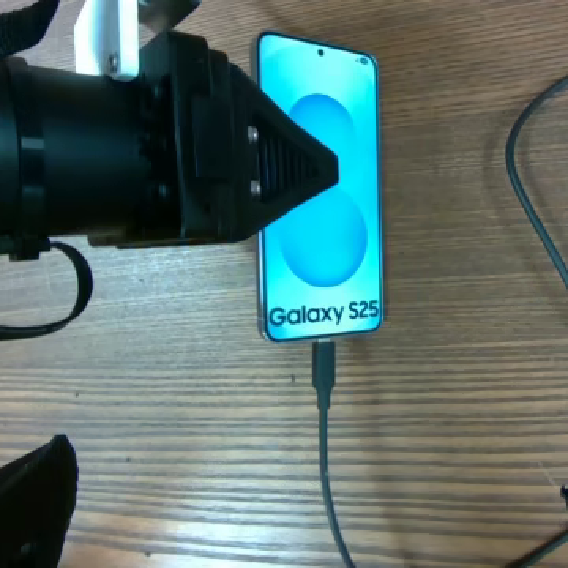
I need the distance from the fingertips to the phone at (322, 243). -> 17 centimetres.
